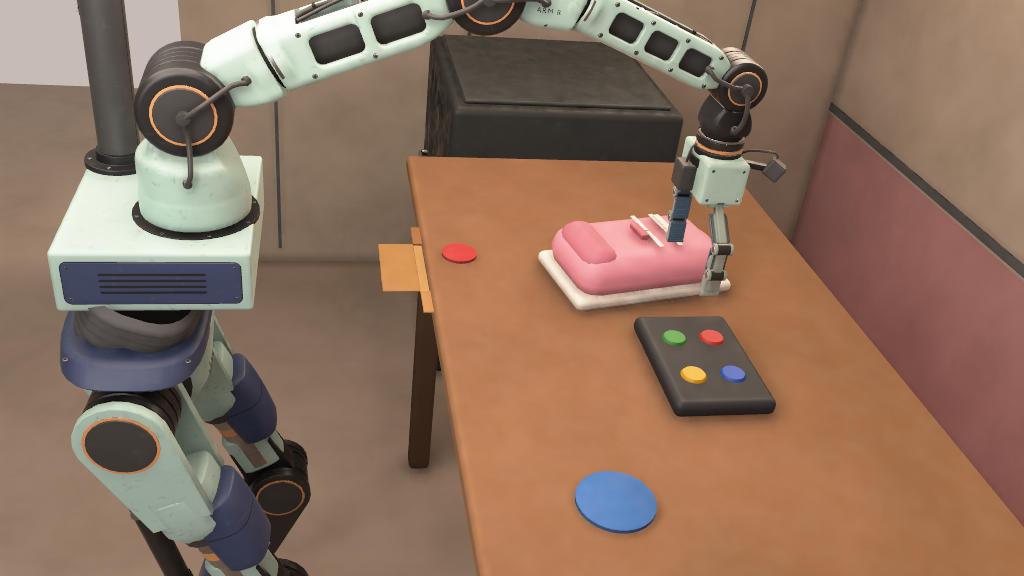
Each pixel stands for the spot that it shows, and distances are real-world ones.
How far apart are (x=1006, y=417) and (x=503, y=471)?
1.639 m

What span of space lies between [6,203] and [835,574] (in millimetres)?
2988

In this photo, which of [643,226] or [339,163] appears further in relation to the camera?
[339,163]

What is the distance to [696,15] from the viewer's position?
111.19 inches

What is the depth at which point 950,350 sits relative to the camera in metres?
2.487

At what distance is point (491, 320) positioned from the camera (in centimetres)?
145.6

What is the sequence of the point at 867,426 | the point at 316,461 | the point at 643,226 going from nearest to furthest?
the point at 867,426 < the point at 643,226 < the point at 316,461

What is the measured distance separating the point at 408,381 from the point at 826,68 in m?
1.643

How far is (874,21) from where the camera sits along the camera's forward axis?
9.271 feet

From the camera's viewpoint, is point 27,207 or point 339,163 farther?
point 27,207

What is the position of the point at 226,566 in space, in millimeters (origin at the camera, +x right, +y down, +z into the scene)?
(-385, 375, 1275)

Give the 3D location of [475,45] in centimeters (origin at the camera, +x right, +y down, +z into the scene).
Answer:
(-10.0, -66.2, 258.2)

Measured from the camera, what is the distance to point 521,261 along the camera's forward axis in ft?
5.306

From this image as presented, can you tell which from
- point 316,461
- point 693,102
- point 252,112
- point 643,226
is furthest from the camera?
point 693,102

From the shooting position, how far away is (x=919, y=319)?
261.6 cm

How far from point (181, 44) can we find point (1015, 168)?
1963 mm

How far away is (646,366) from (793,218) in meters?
2.073

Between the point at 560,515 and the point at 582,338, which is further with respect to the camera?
the point at 582,338

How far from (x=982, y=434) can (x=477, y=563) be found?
1.789 metres

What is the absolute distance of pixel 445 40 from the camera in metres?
2.593

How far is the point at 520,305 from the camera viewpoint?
150.0cm

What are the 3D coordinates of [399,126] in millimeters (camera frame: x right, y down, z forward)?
(-340, -488, 2857)

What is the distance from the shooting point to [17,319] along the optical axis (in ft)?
8.643
